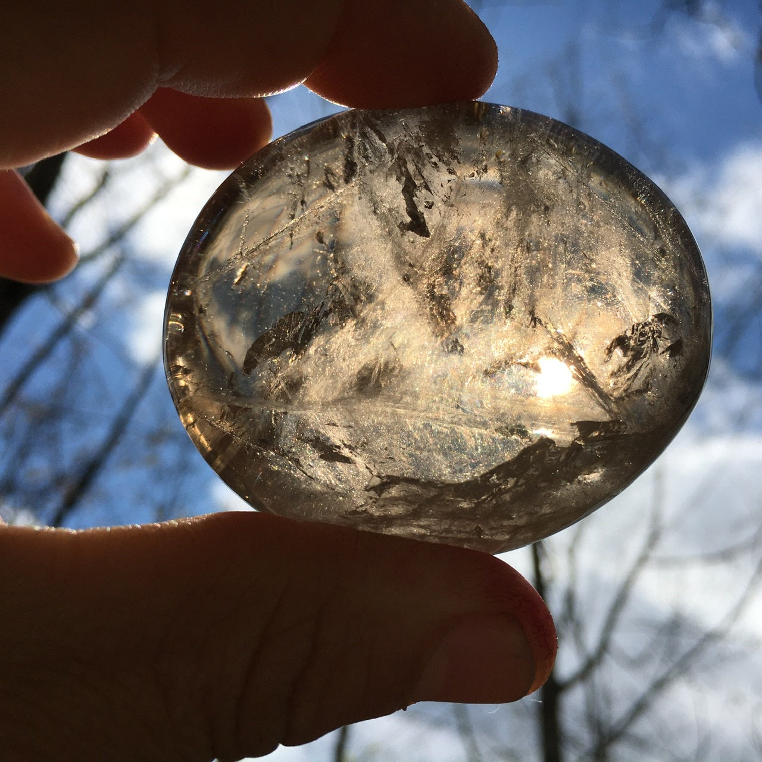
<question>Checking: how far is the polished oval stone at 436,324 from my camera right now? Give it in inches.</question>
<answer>4.4</answer>
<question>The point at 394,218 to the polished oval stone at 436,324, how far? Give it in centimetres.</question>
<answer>1.3</answer>
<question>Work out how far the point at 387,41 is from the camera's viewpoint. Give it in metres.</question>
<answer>0.135</answer>
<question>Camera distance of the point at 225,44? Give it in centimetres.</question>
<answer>12.6</answer>
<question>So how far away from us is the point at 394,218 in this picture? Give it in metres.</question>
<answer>0.113</answer>
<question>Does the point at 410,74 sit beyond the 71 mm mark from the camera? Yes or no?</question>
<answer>Yes.</answer>
